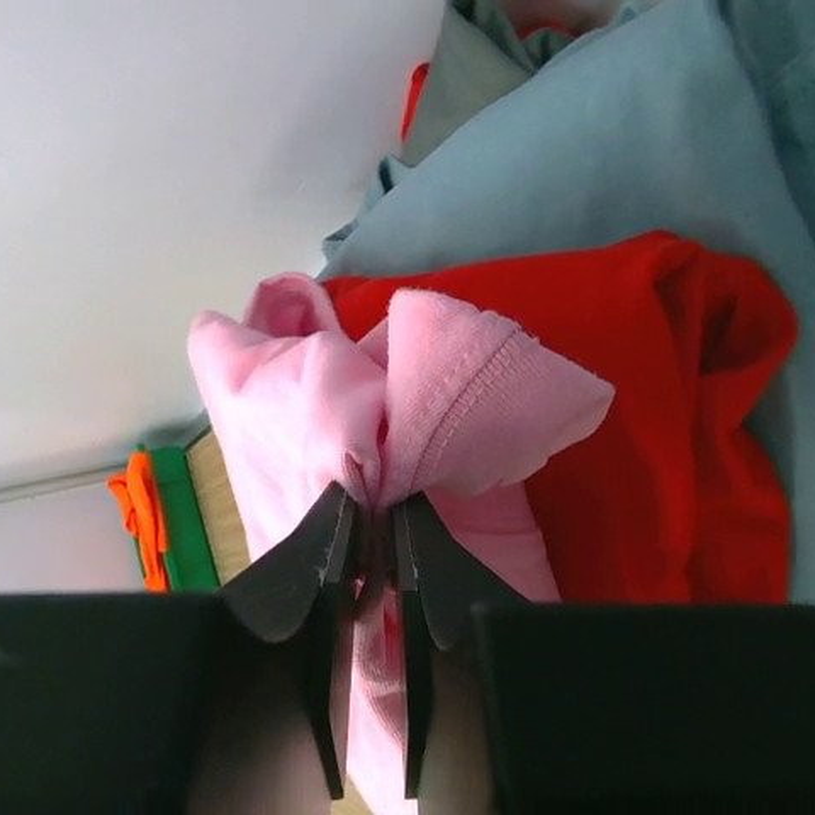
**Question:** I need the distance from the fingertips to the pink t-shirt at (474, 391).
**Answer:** The pink t-shirt at (474, 391) is 1.4 in away.

